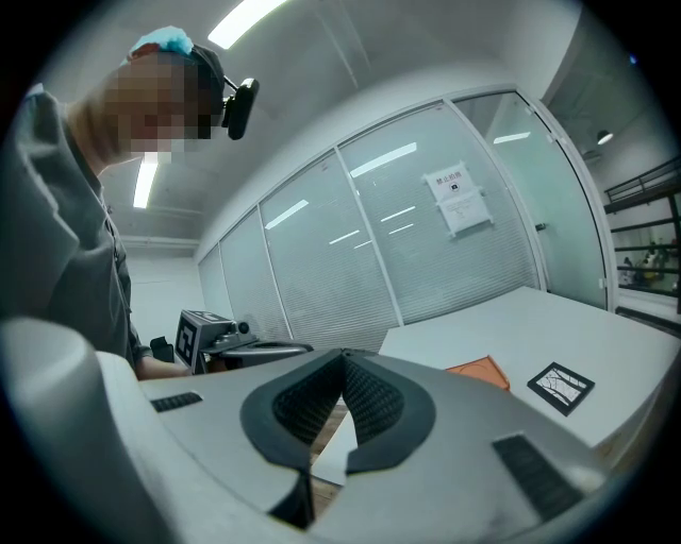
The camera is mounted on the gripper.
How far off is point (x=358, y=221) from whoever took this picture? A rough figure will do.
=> around 1.22 meters
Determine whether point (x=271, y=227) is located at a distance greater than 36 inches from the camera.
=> yes
